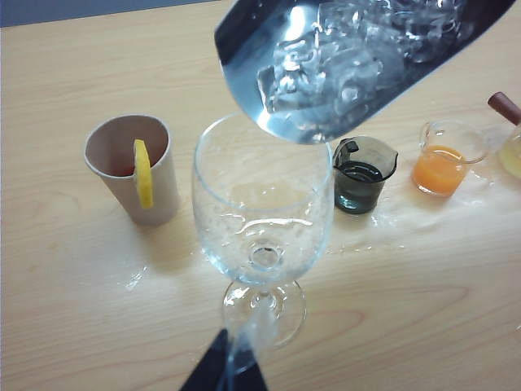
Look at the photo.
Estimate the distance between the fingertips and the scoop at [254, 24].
139 millimeters
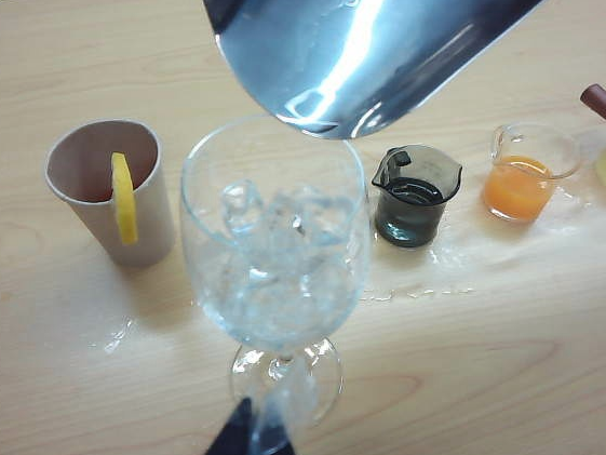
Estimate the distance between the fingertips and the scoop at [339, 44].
124 millimeters
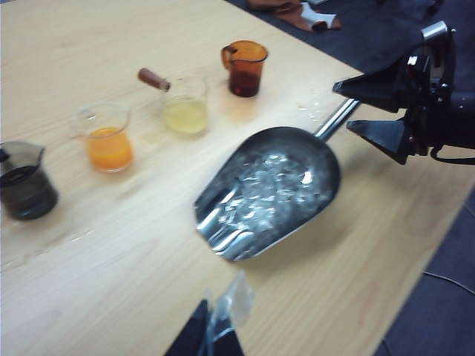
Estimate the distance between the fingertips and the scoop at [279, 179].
266 millimeters
